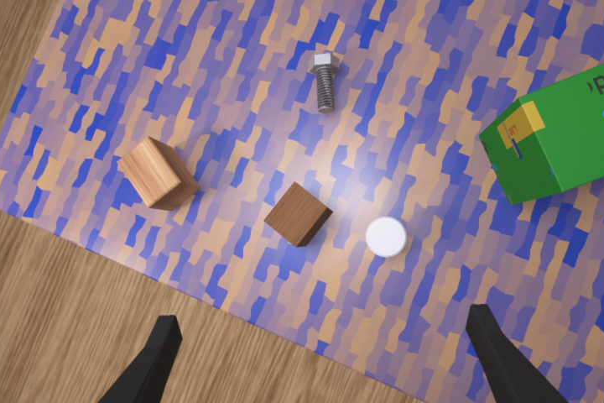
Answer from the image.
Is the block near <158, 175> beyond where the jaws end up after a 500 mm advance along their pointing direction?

no

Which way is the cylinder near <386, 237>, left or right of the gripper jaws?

The cylinder near <386, 237>? right.

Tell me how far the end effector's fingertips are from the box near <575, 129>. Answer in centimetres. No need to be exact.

About 22 cm.

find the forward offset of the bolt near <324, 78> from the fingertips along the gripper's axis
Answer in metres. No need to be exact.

Approx. 0.26 m.

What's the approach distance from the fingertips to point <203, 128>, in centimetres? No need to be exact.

27 cm along the approach axis.

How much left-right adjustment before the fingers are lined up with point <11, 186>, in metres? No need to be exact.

Probably 0.32 m left.

